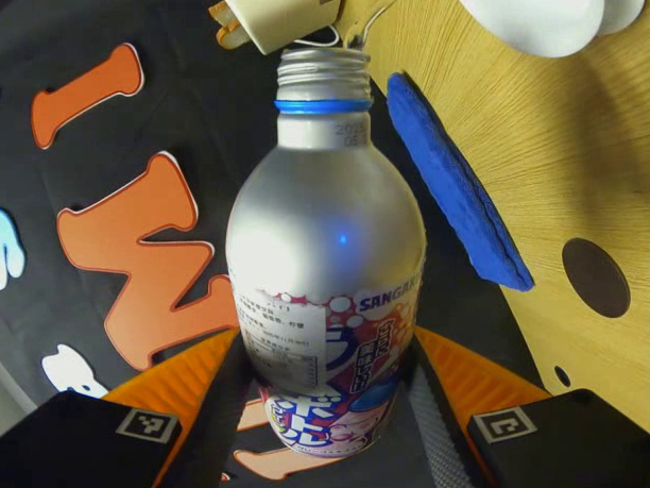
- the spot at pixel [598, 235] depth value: 0.21 m
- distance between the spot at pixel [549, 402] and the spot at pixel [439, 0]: 0.31 m
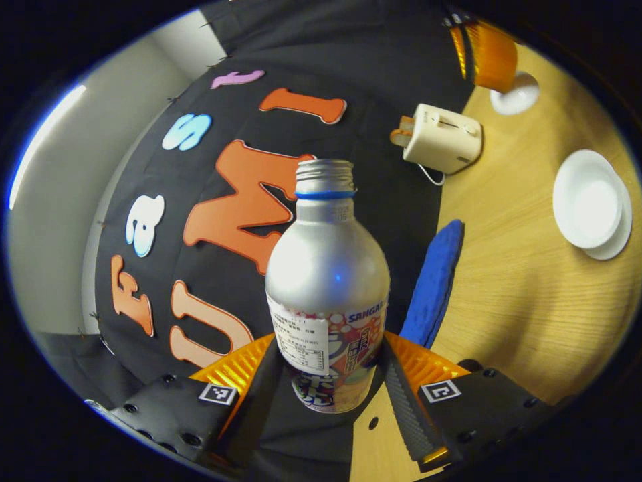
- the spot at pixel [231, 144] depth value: 0.59 m
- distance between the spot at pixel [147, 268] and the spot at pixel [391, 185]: 0.85 m
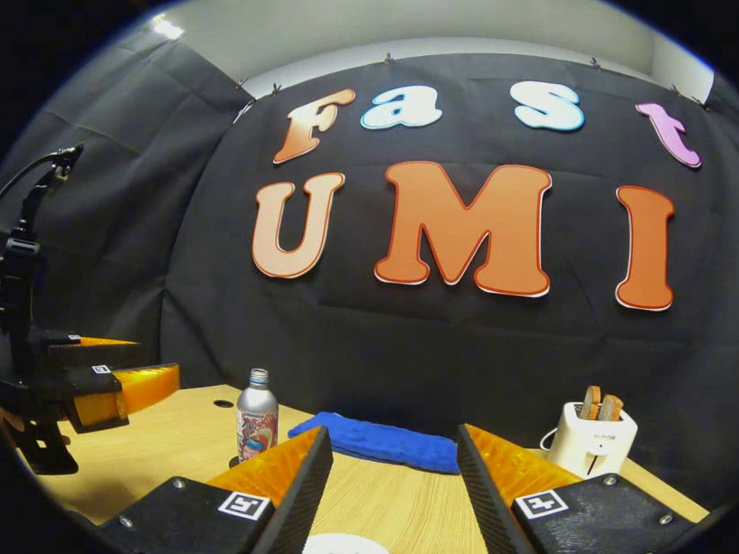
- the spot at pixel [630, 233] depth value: 0.41 m
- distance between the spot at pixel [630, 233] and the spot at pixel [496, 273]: 0.33 m
